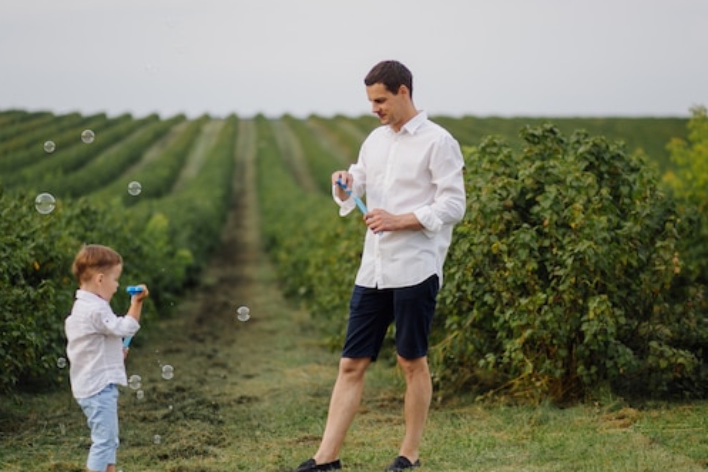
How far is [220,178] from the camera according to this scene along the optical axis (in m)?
48.9

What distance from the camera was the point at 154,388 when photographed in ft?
33.9

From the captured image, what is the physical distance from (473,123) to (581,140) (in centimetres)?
6317

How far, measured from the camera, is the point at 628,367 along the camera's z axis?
8.36 meters

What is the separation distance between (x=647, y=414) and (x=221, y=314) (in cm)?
1205

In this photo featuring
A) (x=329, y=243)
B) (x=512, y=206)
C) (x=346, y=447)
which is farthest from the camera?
(x=329, y=243)

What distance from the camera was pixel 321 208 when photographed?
24.0 metres

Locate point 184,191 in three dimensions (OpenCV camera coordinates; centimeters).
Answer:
(-613, -160, 3990)

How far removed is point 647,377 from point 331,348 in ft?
15.0

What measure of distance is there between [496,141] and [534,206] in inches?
34.5

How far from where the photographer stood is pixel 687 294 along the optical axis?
30.6 ft

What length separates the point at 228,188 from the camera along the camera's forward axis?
51.5 m

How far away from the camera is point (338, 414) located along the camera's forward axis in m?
6.38

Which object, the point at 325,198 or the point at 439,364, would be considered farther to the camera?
the point at 325,198

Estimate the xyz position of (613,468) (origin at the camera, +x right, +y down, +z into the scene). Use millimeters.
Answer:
(1428, 1279, 6063)

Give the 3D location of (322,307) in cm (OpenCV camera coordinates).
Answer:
(-45, 101, 1569)

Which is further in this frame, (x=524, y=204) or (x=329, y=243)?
(x=329, y=243)

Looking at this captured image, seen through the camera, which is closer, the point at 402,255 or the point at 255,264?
the point at 402,255

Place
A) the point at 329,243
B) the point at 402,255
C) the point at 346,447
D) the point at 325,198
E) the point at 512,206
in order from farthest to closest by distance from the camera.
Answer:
the point at 325,198
the point at 329,243
the point at 512,206
the point at 346,447
the point at 402,255

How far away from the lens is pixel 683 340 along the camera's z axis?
346 inches

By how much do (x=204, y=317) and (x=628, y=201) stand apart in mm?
10798

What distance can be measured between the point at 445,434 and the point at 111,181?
42.4 m

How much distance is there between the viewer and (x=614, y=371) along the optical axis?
834 cm
